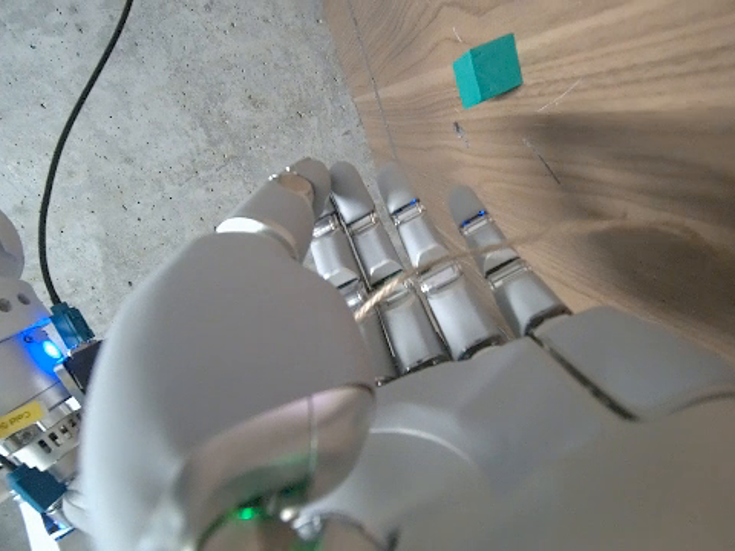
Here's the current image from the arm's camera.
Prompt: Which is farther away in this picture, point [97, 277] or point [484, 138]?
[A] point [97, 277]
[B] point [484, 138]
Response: [A]

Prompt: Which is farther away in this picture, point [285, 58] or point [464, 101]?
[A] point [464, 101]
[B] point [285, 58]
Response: [B]

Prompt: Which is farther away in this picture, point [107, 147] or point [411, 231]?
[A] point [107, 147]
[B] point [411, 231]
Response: [A]

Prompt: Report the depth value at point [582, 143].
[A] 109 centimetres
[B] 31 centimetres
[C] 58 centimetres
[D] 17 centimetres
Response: [D]

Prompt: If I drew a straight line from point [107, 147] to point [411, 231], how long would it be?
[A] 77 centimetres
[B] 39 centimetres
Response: [A]

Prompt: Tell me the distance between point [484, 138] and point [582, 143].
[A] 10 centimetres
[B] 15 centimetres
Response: [A]

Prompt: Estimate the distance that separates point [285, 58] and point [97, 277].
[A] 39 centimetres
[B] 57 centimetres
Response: [B]

